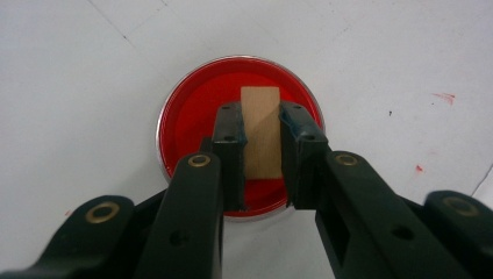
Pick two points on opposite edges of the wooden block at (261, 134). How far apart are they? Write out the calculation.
Actual size ≈ 3.7 cm
Edge pixels: (260, 87), (262, 177)
Size in pixels = √((262 - 260)² + (177 - 87)²) = 90 px
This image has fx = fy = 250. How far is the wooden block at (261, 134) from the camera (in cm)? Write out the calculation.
Depth = focal length · actual size / size in pixels = 250 · 3.7 / 90 = 10.3 cm
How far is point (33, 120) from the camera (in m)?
0.134
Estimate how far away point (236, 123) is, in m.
0.091
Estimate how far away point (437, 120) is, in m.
0.135
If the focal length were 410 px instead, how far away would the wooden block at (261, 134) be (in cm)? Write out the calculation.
Depth = focal length · actual size / size in pixels = 410 · 3.7 / 90 = 16.9 cm
